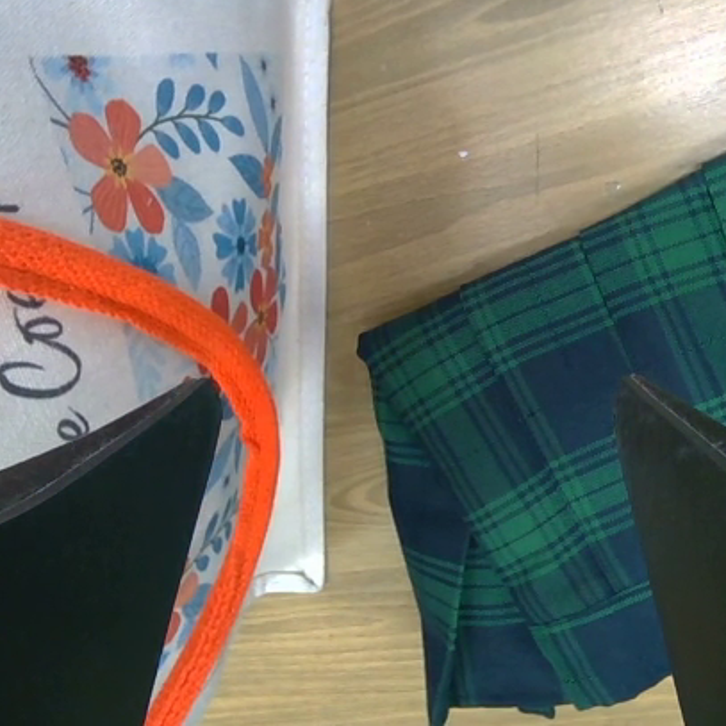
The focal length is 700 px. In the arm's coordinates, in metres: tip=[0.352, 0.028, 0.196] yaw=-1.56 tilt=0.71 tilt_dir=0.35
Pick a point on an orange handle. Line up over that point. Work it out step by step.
Orange handle: pixel (132, 289)
Going straight down, the gripper lands at: (525, 272)
Error right in the picture: about -0.074 m
Error up in the picture: about 0.018 m, ignoring height (the point only appears below the landing spot because of the viewpoint)
Picture right, in the arm's axes = (cos(yaw), sin(yaw)) = (cos(-1.56), sin(-1.56)) = (0.011, -1.000)
Picture up, in the arm's axes = (-sin(yaw), cos(yaw)) = (1.000, 0.011)
Move = error right * picture right + error up * picture up = -0.074 * (0.011, -1.000) + 0.018 * (1.000, 0.011) = (0.017, 0.074) m
Goal = tip + move = (0.352, 0.028) + (0.017, 0.074) = (0.369, 0.102) m
Distance to move = sqrt(0.017^2 + 0.074^2) = 0.076 m
Lined up already (within 0.02 m)? 0.076 >= 0.02, so no
